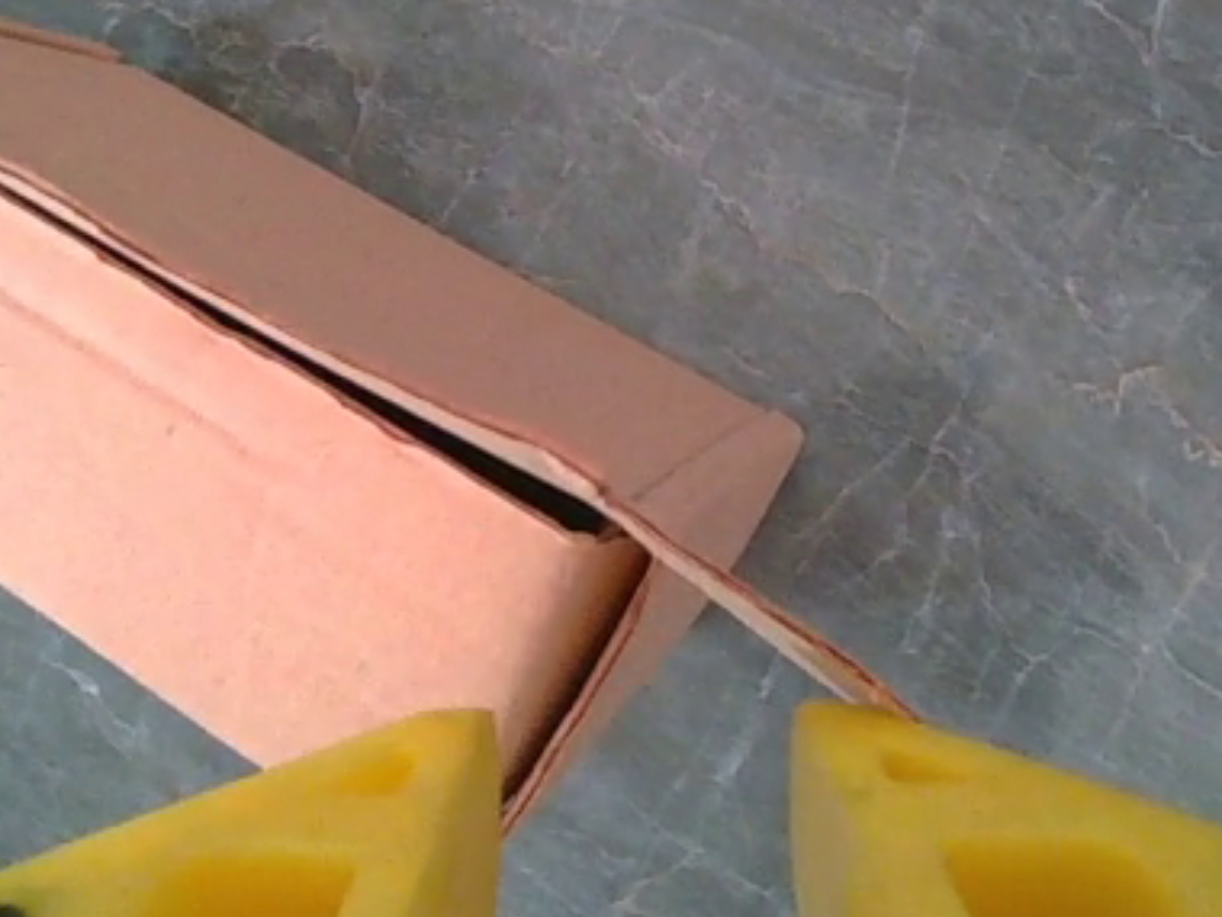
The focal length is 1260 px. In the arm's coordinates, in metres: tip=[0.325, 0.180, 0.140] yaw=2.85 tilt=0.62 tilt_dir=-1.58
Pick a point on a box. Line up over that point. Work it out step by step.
Box: at (342, 484)
Where the gripper would land: (783, 592)
Offset right in the picture: about -0.033 m
Offset up in the picture: about 0.020 m
Picture right, in the arm's axes = (cos(yaw), sin(yaw)) = (cos(2.85), sin(2.85)) = (-0.958, 0.287)
Picture up, in the arm's axes = (-sin(yaw), cos(yaw)) = (-0.287, -0.958)
Move = offset right * picture right + offset up * picture up = -0.033 * (-0.958, 0.287) + 0.020 * (-0.287, -0.958) = (0.026, -0.029) m
Goal = tip + move = (0.325, 0.180) + (0.026, -0.029) = (0.351, 0.151) m
Length of the move = sqrt(0.026^2 + (-0.029)^2) = 0.039 m
Lined up before moving (within 0.02 m)? 0.039 >= 0.02, so no
